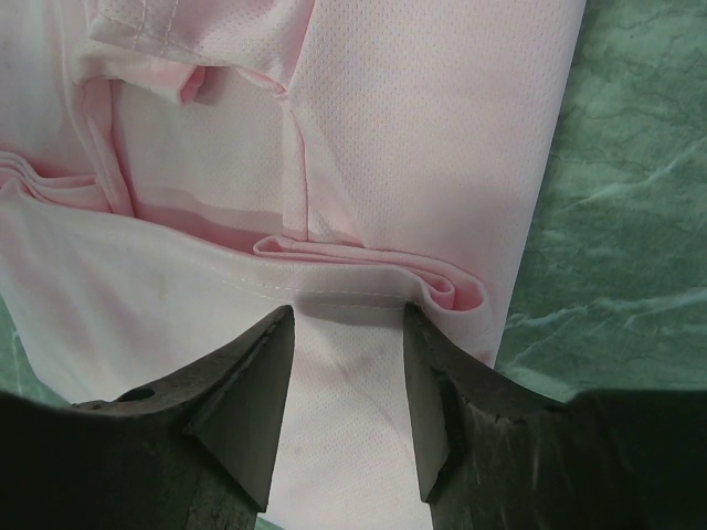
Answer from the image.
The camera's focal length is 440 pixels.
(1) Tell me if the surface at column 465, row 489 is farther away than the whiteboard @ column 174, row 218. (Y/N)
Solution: I can't find the whiteboard in this picture.
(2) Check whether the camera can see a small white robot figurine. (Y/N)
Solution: N
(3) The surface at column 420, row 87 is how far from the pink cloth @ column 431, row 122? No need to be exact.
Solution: The distance of the pink cloth @ column 431, row 122 from the surface at column 420, row 87 is about 1 centimetre.
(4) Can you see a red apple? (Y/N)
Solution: N
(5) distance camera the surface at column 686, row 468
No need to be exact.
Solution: As far as I can tell, the surface at column 686, row 468 is 3 centimetres from the camera.
